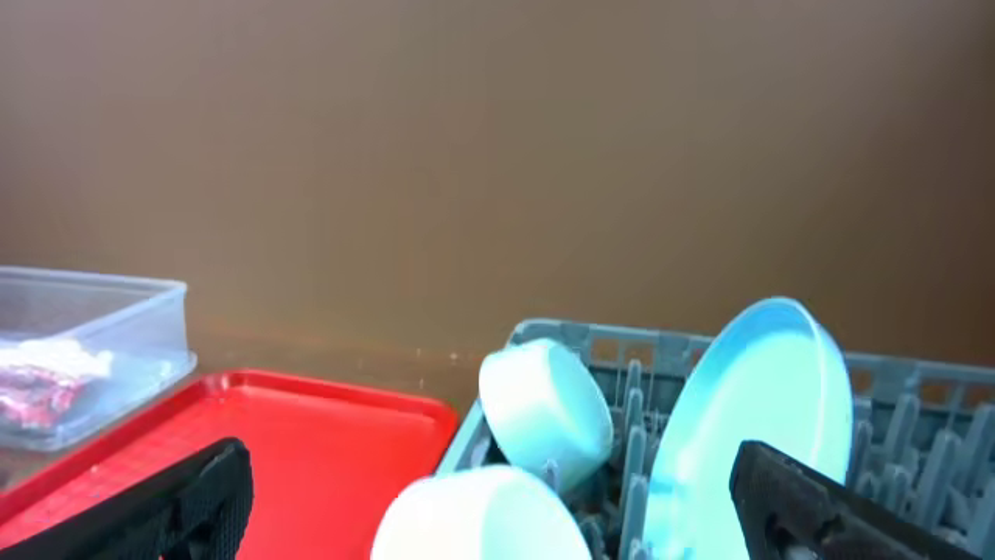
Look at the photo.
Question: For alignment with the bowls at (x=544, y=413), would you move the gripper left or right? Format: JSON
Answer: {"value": "right"}

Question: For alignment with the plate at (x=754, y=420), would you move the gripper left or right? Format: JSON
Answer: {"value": "right"}

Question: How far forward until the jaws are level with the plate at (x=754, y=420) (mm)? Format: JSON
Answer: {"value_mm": 172}

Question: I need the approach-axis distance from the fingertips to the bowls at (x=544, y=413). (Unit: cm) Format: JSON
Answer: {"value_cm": 19.8}

